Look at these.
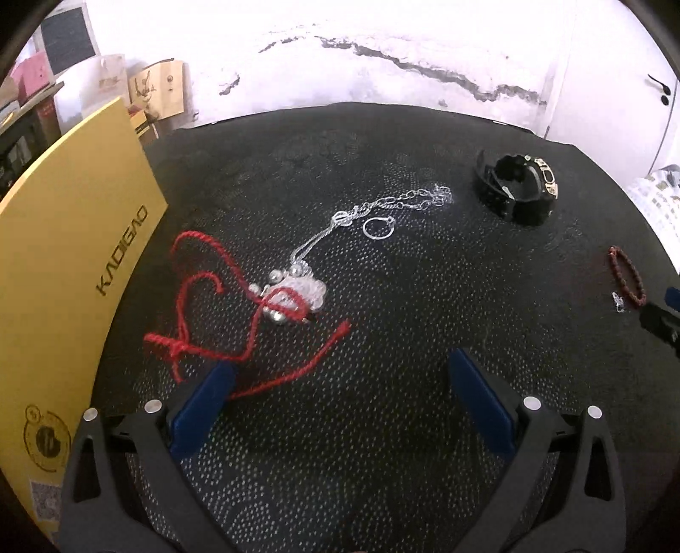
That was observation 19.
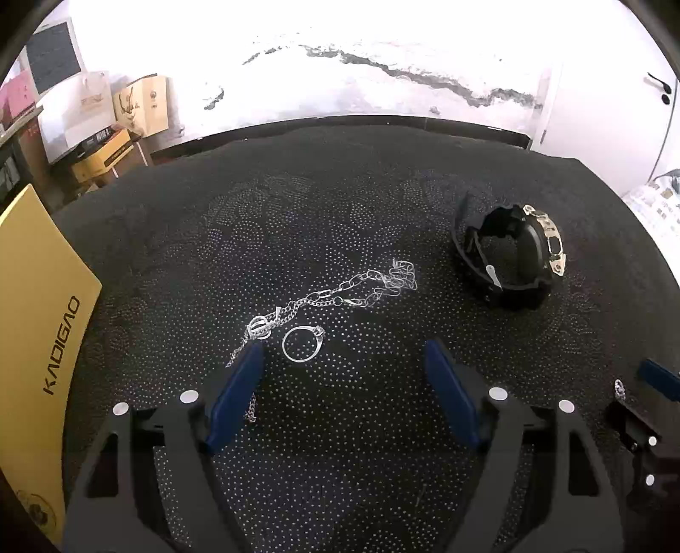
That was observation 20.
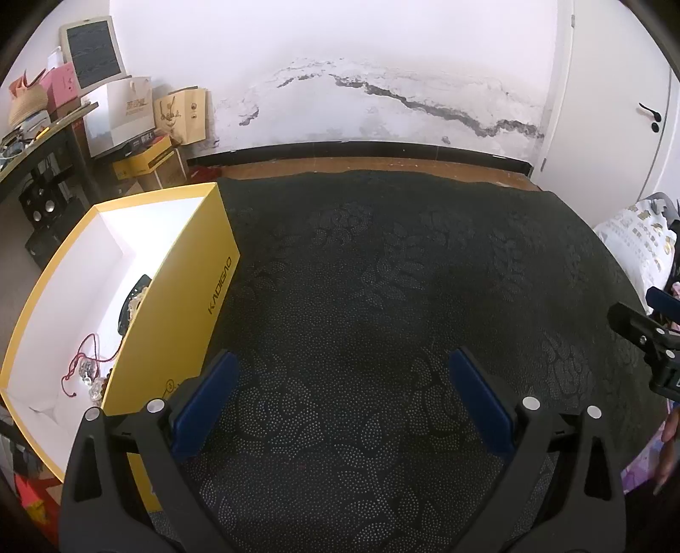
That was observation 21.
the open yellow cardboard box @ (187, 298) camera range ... 197 millimeters
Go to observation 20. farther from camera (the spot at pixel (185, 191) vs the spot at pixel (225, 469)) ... the spot at pixel (185, 191)
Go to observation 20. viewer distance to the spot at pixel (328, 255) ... 159 millimeters
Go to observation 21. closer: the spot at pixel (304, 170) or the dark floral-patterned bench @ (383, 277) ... the dark floral-patterned bench @ (383, 277)
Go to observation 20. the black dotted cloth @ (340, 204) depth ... 189 millimeters
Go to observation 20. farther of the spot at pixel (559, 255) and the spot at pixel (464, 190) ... the spot at pixel (464, 190)
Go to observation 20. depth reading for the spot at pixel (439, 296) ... 139 millimeters
